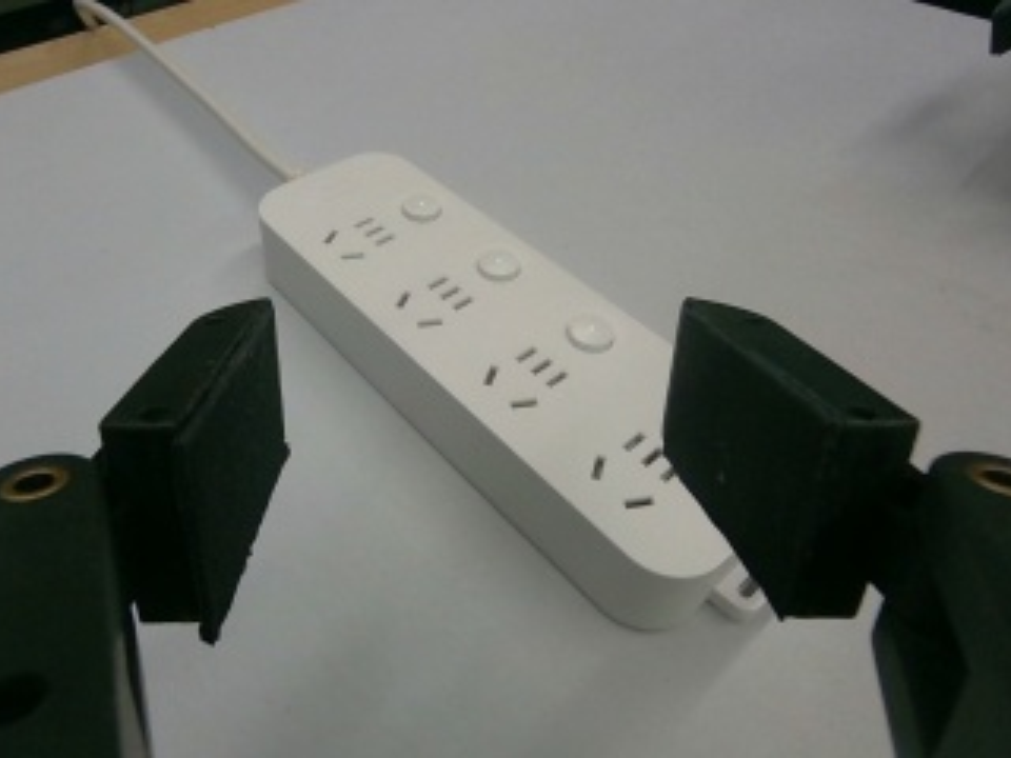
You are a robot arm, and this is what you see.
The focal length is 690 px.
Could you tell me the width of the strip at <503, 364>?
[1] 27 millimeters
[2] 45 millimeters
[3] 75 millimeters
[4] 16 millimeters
3
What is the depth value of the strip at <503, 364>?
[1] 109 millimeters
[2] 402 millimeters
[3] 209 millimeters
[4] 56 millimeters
3
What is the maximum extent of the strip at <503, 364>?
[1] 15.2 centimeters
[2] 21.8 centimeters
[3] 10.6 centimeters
2
